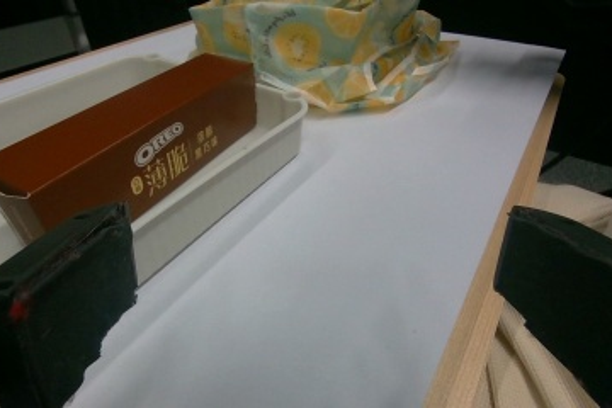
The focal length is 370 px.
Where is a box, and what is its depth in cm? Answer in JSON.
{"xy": [119, 153], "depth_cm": 20.4}
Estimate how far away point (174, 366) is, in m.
0.164
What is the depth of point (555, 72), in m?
0.426
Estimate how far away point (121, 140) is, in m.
0.203
